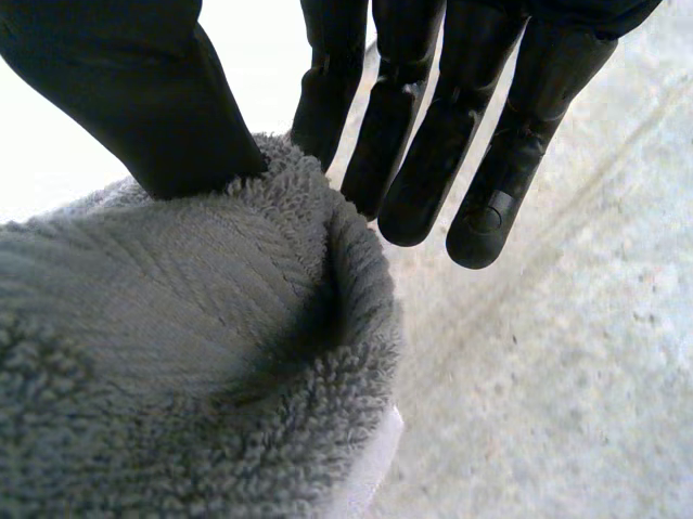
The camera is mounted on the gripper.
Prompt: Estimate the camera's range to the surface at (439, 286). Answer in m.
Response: It's about 0.73 m away.

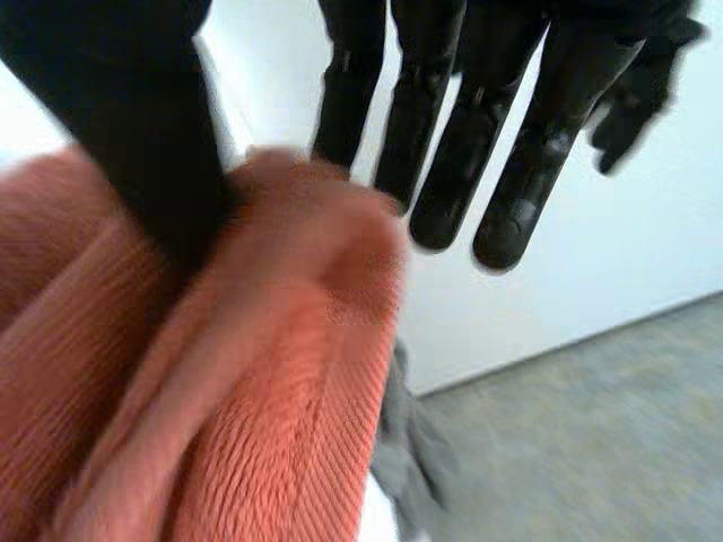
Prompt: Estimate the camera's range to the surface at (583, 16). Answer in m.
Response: It's about 0.09 m away.

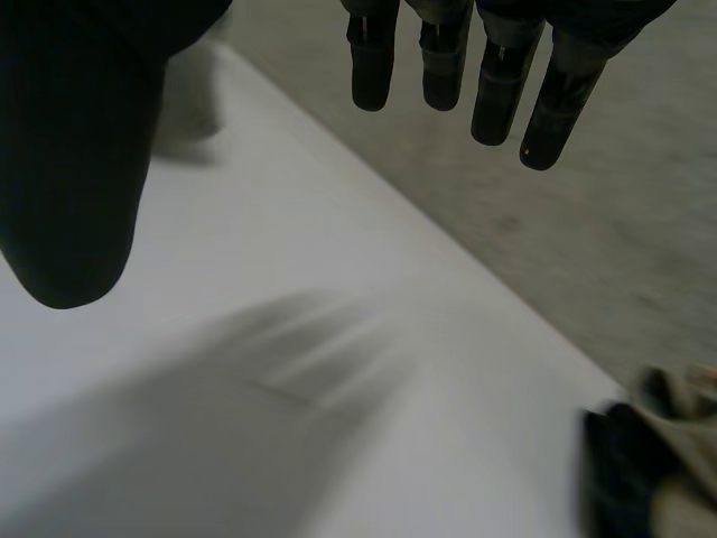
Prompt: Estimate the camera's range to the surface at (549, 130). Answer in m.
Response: It's about 0.12 m away.

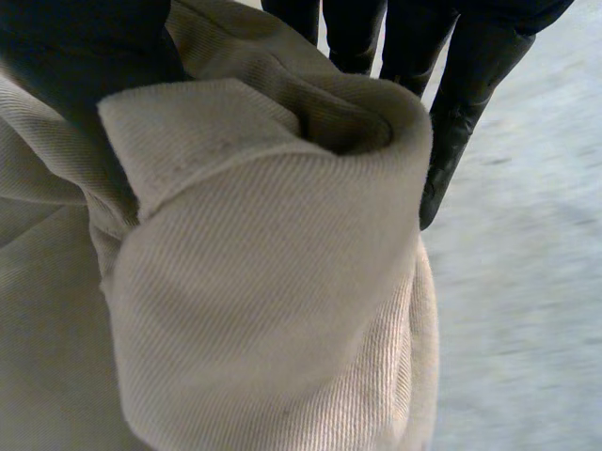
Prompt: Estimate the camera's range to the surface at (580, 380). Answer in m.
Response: It's about 0.42 m away.

